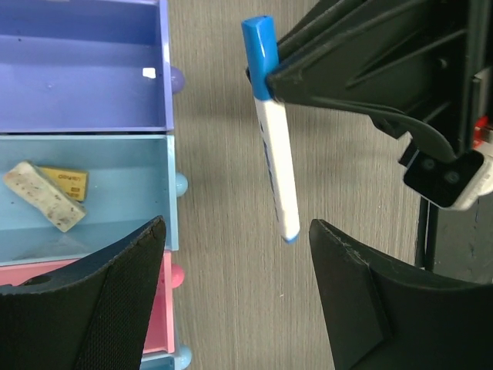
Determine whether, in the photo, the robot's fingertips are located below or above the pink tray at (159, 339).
Above.

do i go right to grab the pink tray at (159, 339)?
No.

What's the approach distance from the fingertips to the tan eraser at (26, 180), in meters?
0.052 m.

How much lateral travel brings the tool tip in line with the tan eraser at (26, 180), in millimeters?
Left: 145 mm.

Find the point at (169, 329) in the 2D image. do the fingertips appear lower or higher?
Higher.

